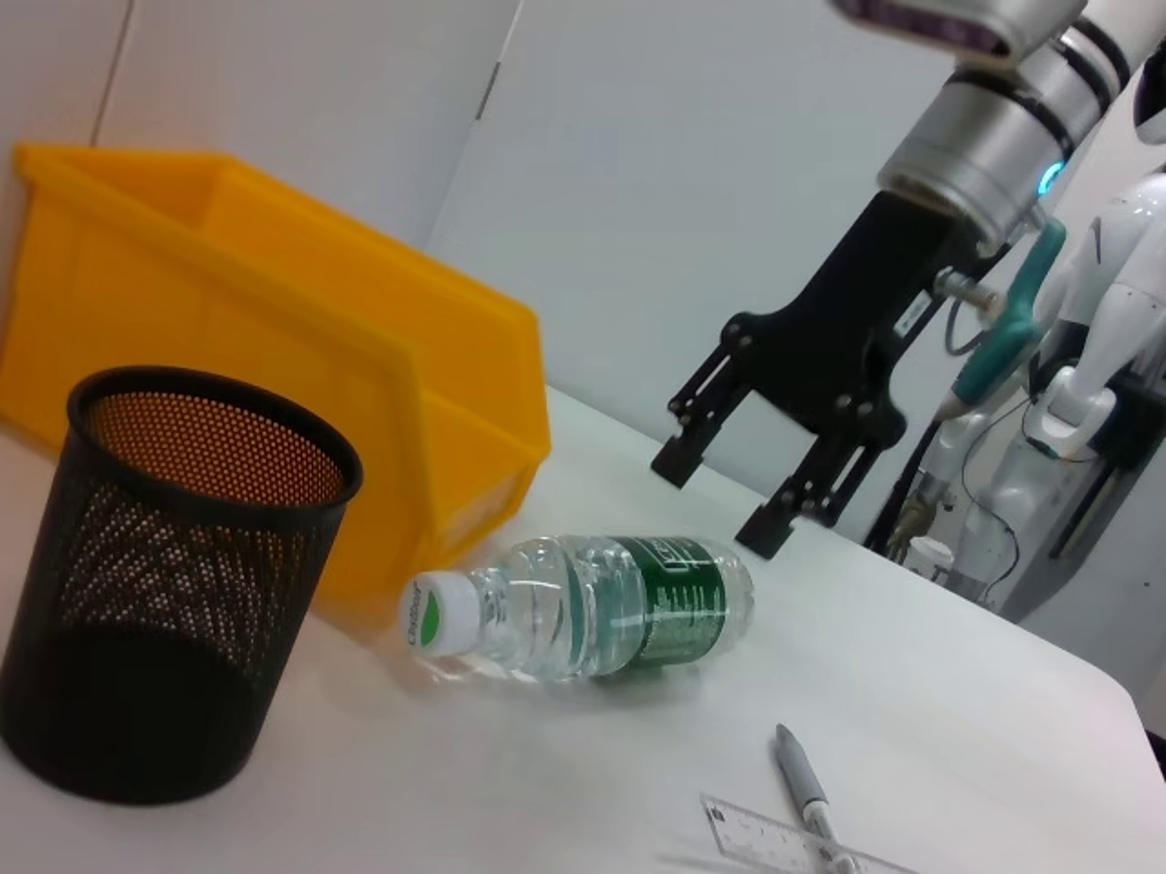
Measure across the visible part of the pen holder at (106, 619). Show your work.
Actual span ≈ 12.8 cm
Edge pixels: (124, 801), (229, 381)
Span in pixels = √((229 − 124)² + (801 − 381)²) = 433 px
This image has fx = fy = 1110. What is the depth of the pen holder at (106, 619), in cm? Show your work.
Distance = focal length × actual span / span in pixels = 1110 × 12.8 / 433 = 32.8 cm
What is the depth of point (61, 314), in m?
0.454
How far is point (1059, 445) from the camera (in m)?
1.743
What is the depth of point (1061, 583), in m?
1.958
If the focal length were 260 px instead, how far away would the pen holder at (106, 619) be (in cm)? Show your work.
Distance = focal length × actual span / span in pixels = 260 × 12.8 / 433 = 7.7 cm
